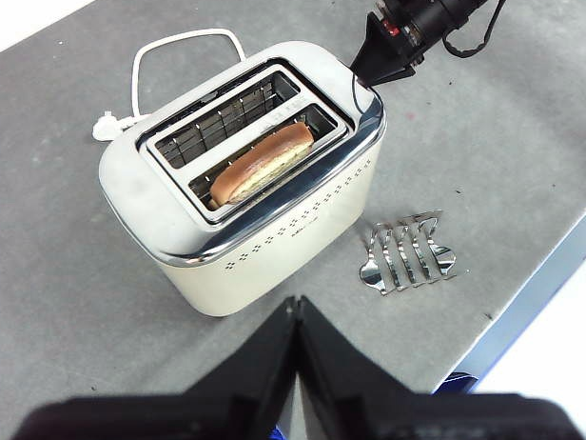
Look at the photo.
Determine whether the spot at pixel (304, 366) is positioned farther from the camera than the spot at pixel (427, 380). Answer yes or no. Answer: no
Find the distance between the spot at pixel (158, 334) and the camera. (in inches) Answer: Measured from the camera, the spot at pixel (158, 334) is 19.1 in away.
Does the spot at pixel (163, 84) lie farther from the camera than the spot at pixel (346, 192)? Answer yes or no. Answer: yes
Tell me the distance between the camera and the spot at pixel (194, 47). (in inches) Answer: The spot at pixel (194, 47) has a depth from the camera of 26.7 in.
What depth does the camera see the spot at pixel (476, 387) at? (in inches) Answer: The camera sees the spot at pixel (476, 387) at a depth of 18.3 in.
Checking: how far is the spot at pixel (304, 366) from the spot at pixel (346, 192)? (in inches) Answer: Going straight from the spot at pixel (304, 366) to the spot at pixel (346, 192) covers 13.0 in.
